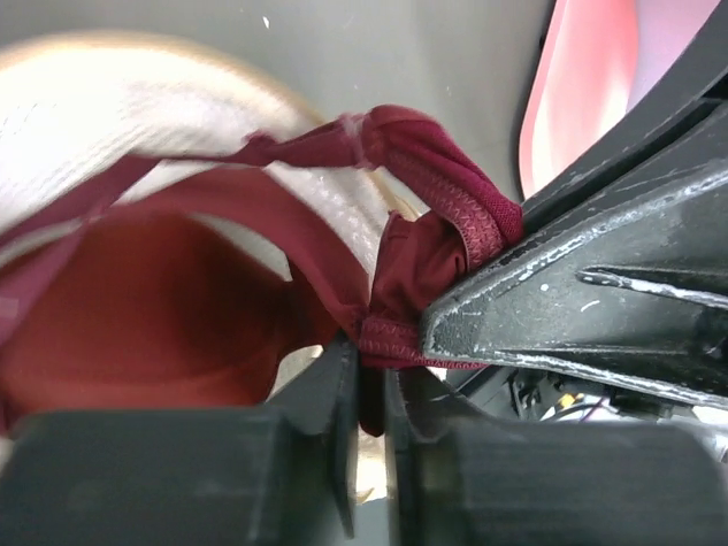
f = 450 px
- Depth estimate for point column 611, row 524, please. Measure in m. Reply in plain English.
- Point column 611, row 524 sits 0.029 m from the camera.
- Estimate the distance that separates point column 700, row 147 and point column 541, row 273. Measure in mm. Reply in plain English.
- From point column 700, row 147 to point column 541, row 273 it is 39 mm.
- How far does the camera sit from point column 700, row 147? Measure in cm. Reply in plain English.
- From where the picture was taken, point column 700, row 147 is about 8.6 cm away.
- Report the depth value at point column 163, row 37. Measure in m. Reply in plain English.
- Point column 163, row 37 has a depth from the camera of 0.255 m.
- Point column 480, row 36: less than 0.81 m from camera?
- Yes
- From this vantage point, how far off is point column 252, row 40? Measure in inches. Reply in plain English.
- Relative to the camera, point column 252, row 40 sits at a depth of 11.4 in.
